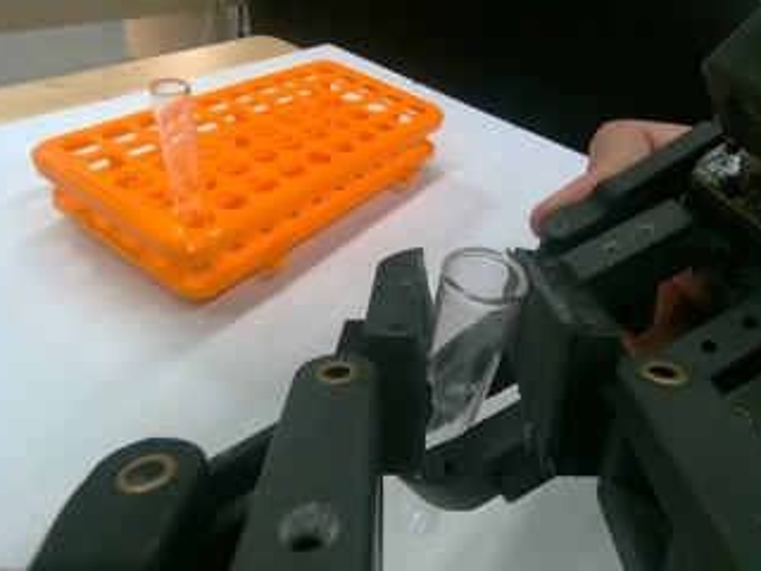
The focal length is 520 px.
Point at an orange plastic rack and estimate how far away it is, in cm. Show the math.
Location: (312, 134)
Edge pixels: (88, 230), (438, 127)
Span in the image = sqrt((438 - 88)^2 + (230 - 127)^2) = 365 px
Real span: about 23.6 cm
Depth = focal length * real span / span in the image = 520 * 23.6 / 365 = 33.6 cm
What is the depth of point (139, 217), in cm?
24.4
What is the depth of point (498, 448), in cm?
10.5
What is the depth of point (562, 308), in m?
0.08
